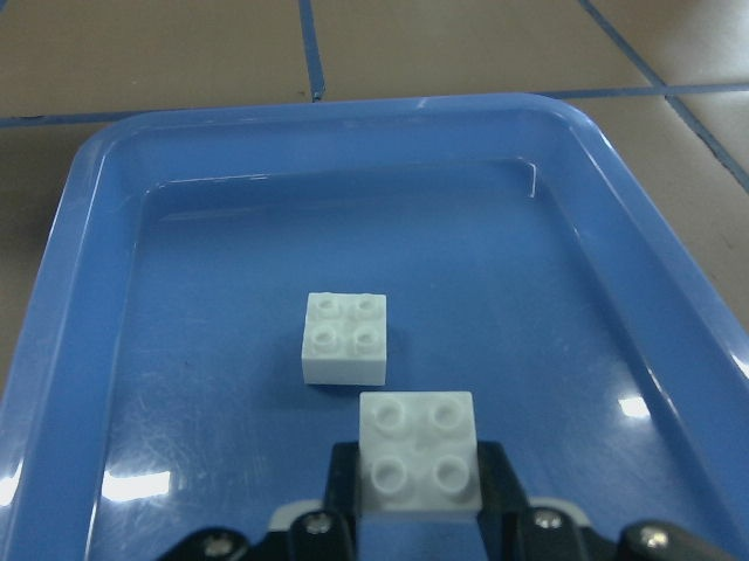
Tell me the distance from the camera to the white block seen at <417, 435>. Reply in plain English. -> That's 141 millimetres.
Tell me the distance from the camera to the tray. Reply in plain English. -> That's 206 millimetres.
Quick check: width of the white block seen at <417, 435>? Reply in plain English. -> Somewhere near 29 millimetres.
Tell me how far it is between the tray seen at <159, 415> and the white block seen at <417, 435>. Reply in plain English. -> They're about 114 millimetres apart.
